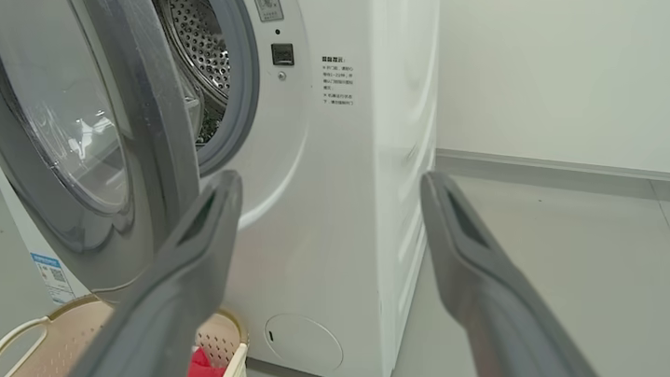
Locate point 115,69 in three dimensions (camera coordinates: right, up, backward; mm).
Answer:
(-126, 68, -253)

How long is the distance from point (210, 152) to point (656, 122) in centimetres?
79.0

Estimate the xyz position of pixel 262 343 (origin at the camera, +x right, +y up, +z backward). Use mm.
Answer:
(-96, -203, -597)

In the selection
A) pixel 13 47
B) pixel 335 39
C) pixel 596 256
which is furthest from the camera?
pixel 596 256

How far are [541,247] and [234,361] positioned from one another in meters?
0.615

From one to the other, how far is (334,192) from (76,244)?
0.957 feet

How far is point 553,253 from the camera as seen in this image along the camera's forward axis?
831mm

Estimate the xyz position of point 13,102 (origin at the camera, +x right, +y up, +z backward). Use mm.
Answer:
(-377, 101, -511)

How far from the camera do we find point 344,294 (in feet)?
1.665

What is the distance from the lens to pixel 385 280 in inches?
20.14

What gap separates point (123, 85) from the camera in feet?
0.838

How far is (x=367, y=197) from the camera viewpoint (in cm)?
43.9

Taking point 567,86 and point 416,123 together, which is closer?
point 416,123

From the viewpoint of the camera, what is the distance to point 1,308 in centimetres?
76.1

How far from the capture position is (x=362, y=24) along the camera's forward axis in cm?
36.6

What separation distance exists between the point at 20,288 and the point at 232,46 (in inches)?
27.36

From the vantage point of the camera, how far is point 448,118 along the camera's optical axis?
0.959m

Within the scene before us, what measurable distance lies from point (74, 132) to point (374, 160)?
36.0 cm

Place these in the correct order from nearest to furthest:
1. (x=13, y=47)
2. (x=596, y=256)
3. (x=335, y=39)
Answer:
(x=335, y=39) → (x=13, y=47) → (x=596, y=256)

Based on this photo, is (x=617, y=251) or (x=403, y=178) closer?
(x=403, y=178)

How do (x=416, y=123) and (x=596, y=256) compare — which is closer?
(x=416, y=123)

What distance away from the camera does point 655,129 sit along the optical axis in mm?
835

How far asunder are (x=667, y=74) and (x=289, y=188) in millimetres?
716
